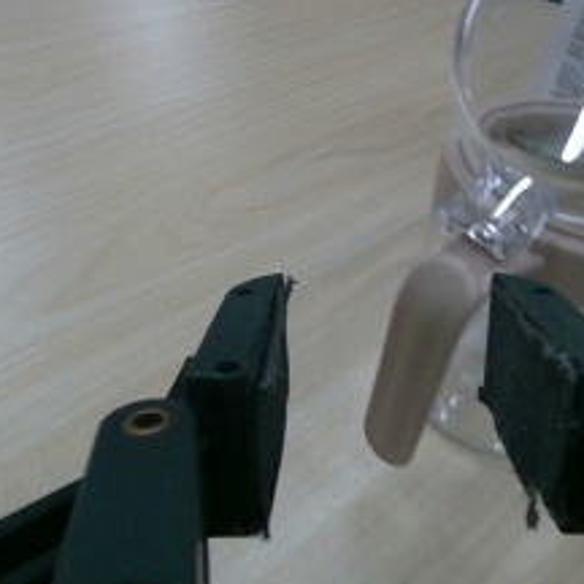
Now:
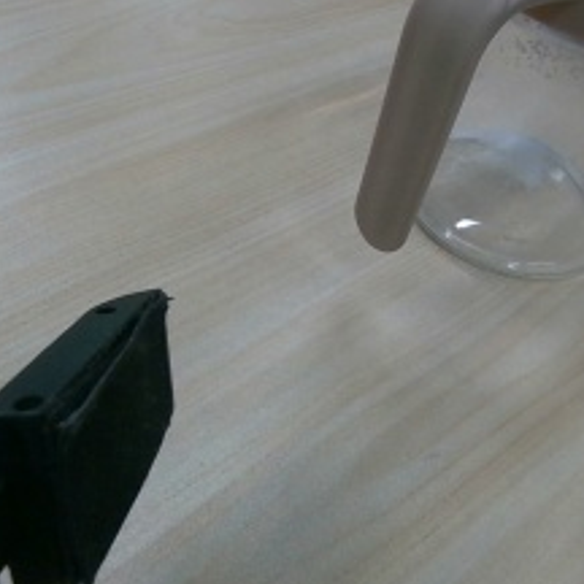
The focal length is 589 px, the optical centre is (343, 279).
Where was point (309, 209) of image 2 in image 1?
[320, 407]
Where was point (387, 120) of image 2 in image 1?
[387, 370]
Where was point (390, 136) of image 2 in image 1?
[390, 383]
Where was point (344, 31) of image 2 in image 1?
[337, 209]
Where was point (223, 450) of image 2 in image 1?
out of view
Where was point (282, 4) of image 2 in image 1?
[279, 187]
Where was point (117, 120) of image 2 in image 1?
[140, 331]
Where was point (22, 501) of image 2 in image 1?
on the gripper
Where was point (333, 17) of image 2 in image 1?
[326, 195]
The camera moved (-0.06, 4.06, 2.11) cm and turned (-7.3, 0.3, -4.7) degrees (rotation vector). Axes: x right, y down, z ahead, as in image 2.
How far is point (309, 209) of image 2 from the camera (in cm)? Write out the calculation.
Same point in image 1: (320, 407)
Lens distortion: small
Without the rotation = (320, 407) rotated by (7.3, -0.3, 4.7) degrees = (310, 328)
Disparity in y = 328 - 209 = 119 px
Pixels from centre = 328 - 279 = 49 px
Depth = (focal length × move down - pixels from centre × move ahead) / disparity = (589 × 4.06 - 49 × 2.11) / 119 = (2391.34 - 103.39) / 119 = 2287.95 / 119 = 19.2 cm
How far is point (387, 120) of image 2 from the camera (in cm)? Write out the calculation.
Same point in image 1: (387, 370)
Lens distortion: small
Without the rotation = (387, 370) rotated by (7.3, -0.3, 4.7) degrees = (379, 297)
Disparity in y = 297 - 120 = 177 px
Pixels from centre = 297 - 279 = 18 px
Depth = (focal length × move down - pixels from centre × move ahead) / disparity = (589 × 4.06 - 18 × 2.11) / 177 = (2391.34 - 37.98) / 177 = 2353.36 / 177 = 13.3 cm
